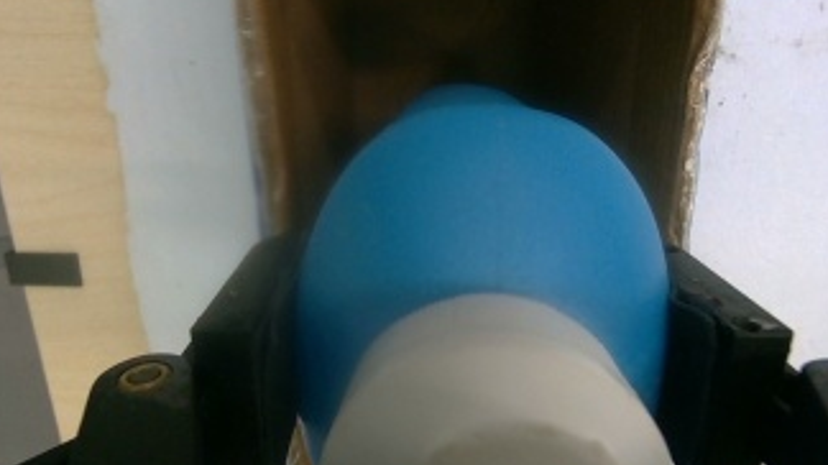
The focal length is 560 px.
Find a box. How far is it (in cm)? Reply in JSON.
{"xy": [560, 14], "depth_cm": 22.4}
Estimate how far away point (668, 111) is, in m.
0.127
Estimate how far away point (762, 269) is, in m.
0.297
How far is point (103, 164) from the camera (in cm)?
31.0
